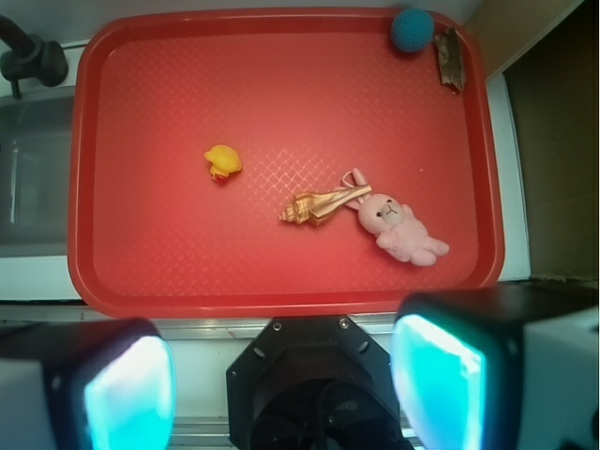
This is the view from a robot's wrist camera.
Locate a brown scrap and estimate the distance from the camera (cm). Answer: 449,59, 28.8 centimetres
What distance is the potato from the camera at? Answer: No potato in view
Let me know the depth of point 171,121. Answer: Around 30.2 centimetres
I want to know how far point 228,292 is from the camera. Answer: Around 28.9 centimetres
